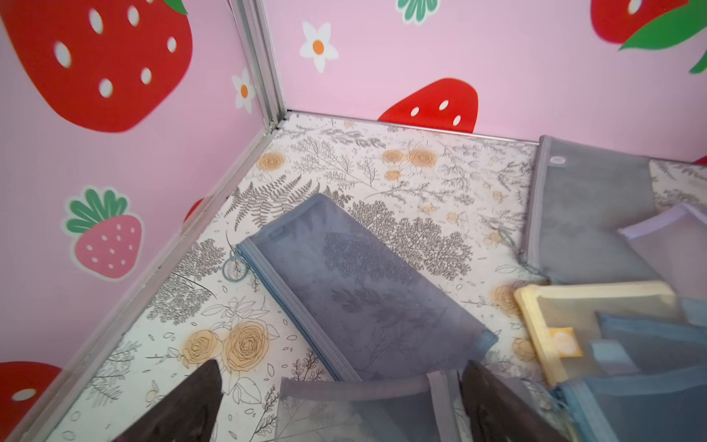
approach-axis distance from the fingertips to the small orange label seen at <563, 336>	8 cm
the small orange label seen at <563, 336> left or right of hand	Right
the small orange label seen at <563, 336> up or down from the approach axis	Down
